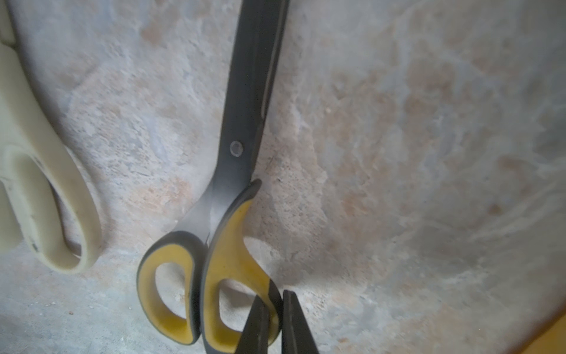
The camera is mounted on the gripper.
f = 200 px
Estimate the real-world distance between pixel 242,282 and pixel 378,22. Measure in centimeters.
10.8 cm
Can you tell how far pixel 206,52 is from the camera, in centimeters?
7.8 cm
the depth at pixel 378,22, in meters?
0.068 m
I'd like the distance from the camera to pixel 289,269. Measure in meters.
0.104 m
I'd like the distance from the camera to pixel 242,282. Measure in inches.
3.5 in
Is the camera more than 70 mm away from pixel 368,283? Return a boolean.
true
